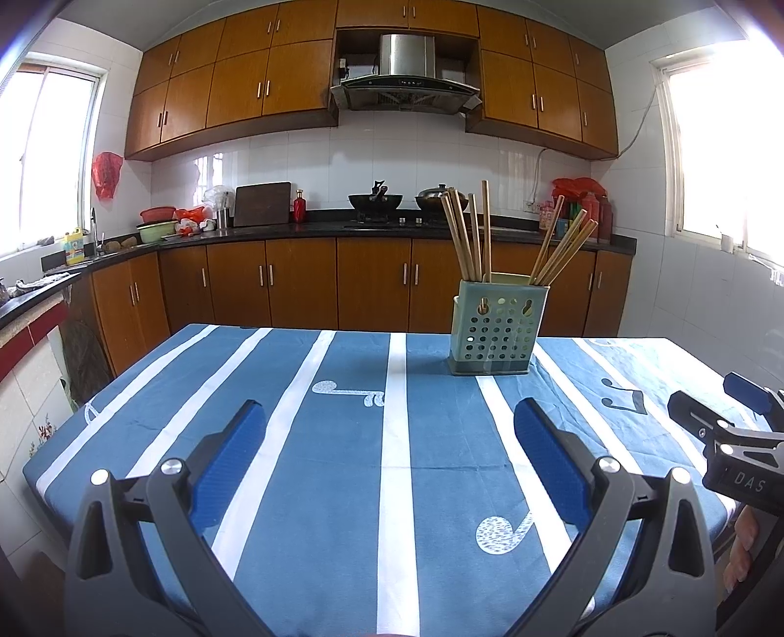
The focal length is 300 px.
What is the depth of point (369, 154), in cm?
182.4
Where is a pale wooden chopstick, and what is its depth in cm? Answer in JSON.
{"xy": [464, 270], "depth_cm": 37.6}
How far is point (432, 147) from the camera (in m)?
1.82
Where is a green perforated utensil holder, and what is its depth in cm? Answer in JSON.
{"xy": [496, 319], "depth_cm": 40.6}
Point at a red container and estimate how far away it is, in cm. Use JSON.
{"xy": [164, 213], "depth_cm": 161.0}
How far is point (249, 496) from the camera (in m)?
0.21
